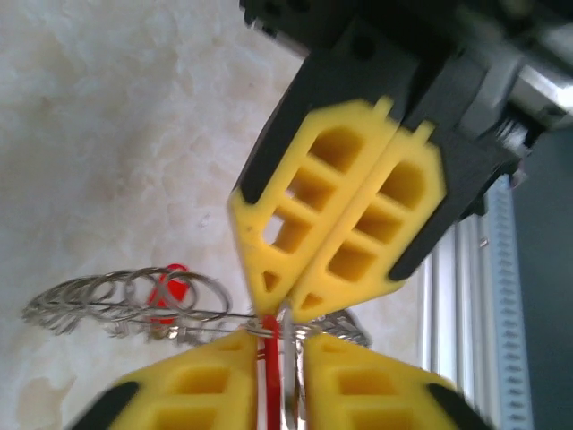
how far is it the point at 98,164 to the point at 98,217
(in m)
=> Approximately 0.044 metres
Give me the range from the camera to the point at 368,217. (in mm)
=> Approximately 92 millimetres
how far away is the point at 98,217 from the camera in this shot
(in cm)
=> Approximately 26.0 centimetres
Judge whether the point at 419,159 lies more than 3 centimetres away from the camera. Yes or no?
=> Yes
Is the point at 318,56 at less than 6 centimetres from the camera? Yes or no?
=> No
